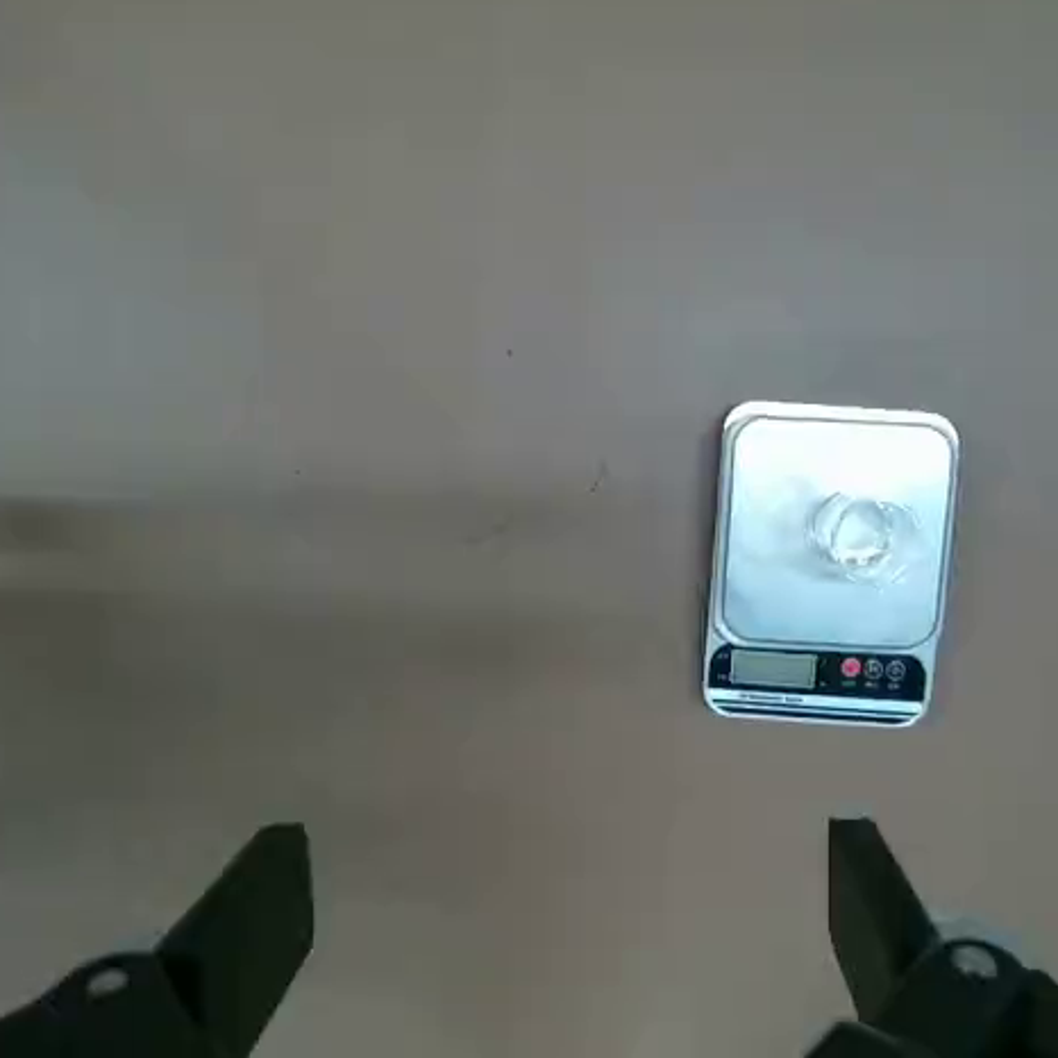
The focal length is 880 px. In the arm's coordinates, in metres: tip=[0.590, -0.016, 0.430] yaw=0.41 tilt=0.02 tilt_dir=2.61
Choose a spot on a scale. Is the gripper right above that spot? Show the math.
Scale: at (836, 496)
Spot straight below the gripper: (622, 537)
Offset right in the picture ≈ 0.131 m
Offset up in the picture ≈ 0.028 m
Picture right, in the arm's axes = (cos(yaw), sin(yaw)) = (cos(0.41), sin(0.41)) = (0.917, 0.399)
Picture up, in the arm's axes = (-sin(yaw), cos(yaw)) = (-0.399, 0.917)
Move = offset right × picture right + offset up × picture up = 0.131 × (0.917, 0.399) + 0.028 × (-0.399, 0.917) = (0.109, 0.078) m
New position = tip + move = (0.590, -0.016) + (0.109, 0.078) = (0.699, 0.062) m
Length of the move = √(0.109² + 0.078²) = 0.134 m
Lined up (within 0.02 m)? 0.134 ≥ 0.02, so no
